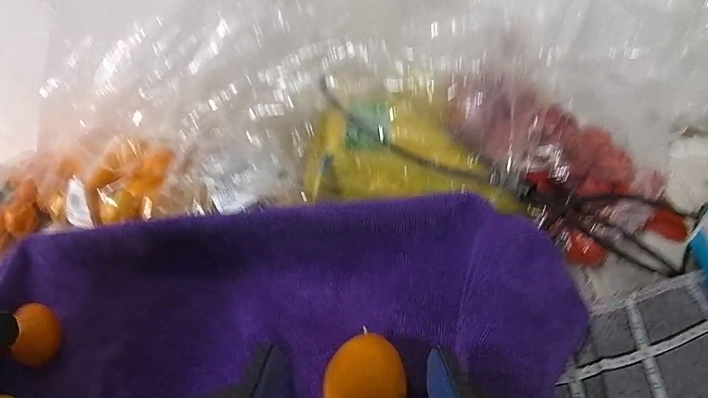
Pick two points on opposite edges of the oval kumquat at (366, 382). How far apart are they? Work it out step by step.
Actual size ≈ 3.2 cm
Endpoints: (322, 382), (407, 382)
Size in the image = 407 - 322 = 85 px
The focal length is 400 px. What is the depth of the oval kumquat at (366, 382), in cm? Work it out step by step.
Distance from the camera = focal length · actual size / size in the image = 400 · 3.2 / 85 = 15.1 cm
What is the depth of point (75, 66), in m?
0.226
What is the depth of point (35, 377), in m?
0.188
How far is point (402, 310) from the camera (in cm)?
18.8
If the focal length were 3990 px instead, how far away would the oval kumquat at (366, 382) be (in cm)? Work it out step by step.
Distance from the camera = focal length · actual size / size in the image = 3990 · 3.2 / 85 = 150.2 cm
